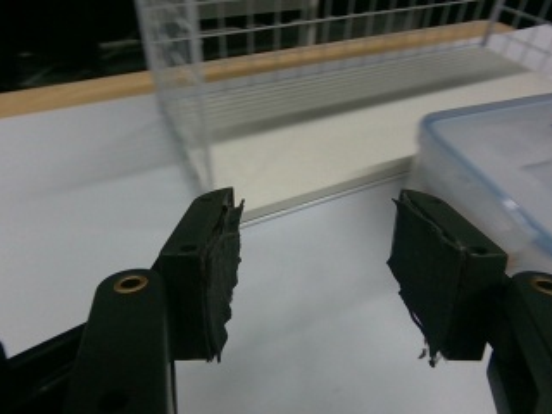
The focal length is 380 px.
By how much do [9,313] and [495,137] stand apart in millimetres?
292

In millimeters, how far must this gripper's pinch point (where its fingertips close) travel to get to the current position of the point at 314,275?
118

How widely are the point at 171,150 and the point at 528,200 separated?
0.252 metres

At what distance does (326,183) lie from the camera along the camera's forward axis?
267 millimetres

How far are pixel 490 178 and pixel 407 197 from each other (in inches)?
4.76

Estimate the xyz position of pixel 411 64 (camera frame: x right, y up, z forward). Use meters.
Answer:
(0.149, 0.157, 0.409)

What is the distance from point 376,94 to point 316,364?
0.872ft

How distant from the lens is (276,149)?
29.2 cm

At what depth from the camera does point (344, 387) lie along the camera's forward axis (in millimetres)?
179

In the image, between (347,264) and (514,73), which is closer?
(347,264)

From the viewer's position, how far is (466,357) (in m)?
0.079

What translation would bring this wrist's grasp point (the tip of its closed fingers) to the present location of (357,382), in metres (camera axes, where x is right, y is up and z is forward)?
(0.029, -0.078, 0.068)

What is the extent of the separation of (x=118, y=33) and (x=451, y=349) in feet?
7.266

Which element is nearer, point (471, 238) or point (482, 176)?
point (471, 238)

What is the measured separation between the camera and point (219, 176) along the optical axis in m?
0.269

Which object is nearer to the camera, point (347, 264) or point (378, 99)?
point (347, 264)

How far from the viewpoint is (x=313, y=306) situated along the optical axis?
211mm

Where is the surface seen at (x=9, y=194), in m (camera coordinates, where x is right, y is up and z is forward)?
(-0.192, 0.009, 0.271)

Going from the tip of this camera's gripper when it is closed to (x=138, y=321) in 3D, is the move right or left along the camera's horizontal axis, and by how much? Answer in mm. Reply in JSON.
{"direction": "left", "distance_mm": 34}

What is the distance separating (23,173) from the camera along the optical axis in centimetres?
28.8

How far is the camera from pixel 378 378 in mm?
182

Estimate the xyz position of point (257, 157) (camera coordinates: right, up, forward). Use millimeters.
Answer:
(-14, 37, 284)

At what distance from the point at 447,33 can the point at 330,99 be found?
281 mm

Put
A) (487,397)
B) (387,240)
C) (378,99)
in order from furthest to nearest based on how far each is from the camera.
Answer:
(378,99), (387,240), (487,397)

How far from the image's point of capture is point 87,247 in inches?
9.36

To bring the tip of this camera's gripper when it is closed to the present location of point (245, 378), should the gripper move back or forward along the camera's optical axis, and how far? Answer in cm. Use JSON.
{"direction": "forward", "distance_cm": 6.8}

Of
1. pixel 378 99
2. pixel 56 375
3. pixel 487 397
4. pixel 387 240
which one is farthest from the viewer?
pixel 378 99
